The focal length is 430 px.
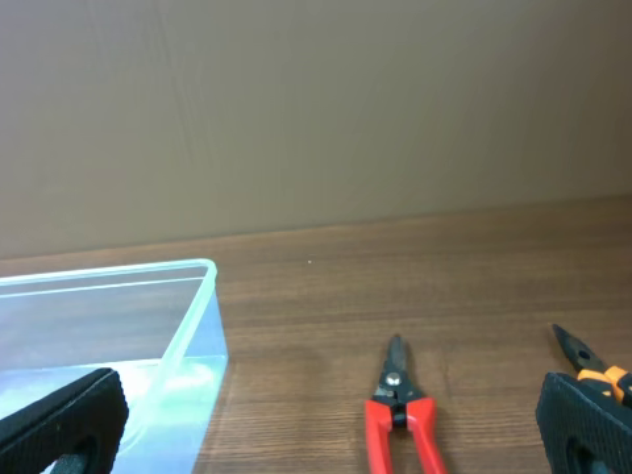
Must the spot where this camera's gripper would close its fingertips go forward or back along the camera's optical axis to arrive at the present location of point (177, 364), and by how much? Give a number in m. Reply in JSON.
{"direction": "forward", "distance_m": 0.153}

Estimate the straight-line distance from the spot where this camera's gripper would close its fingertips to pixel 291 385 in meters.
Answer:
0.275

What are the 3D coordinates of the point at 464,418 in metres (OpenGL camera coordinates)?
(0.106, -0.129, -0.299)

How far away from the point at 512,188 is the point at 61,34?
0.635 m

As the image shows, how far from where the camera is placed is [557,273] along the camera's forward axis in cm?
44.0

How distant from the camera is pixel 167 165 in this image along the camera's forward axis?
24.25 inches

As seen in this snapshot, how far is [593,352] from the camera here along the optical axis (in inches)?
12.61

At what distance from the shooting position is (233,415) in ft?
1.100

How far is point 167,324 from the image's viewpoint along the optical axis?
1.227 feet

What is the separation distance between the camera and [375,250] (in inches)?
21.35

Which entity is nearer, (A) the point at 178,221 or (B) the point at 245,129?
(B) the point at 245,129

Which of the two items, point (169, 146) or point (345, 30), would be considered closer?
point (345, 30)

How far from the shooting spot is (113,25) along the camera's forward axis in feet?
1.771

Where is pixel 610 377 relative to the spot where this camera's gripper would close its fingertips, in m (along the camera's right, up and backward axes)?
(0.204, -0.065, -0.196)

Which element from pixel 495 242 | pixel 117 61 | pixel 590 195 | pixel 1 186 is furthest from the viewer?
pixel 1 186

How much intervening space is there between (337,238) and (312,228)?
0.191 feet

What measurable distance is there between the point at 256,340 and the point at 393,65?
0.376m

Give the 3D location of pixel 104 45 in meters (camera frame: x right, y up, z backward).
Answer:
(-0.269, 0.244, -0.551)

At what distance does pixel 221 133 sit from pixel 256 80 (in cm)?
8.7

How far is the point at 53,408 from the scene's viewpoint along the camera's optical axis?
0.074 metres

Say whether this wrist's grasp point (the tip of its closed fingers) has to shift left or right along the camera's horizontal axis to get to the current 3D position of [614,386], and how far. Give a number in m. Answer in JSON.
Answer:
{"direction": "right", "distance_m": 0.201}

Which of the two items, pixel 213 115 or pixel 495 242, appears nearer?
pixel 495 242

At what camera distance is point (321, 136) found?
58.6cm

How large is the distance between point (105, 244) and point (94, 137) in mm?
167

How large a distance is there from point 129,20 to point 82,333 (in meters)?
0.388

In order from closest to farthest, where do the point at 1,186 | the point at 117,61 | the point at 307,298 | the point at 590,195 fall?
the point at 307,298, the point at 117,61, the point at 590,195, the point at 1,186

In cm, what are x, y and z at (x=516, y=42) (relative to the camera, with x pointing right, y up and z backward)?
(25.1, 24.2, -51.8)
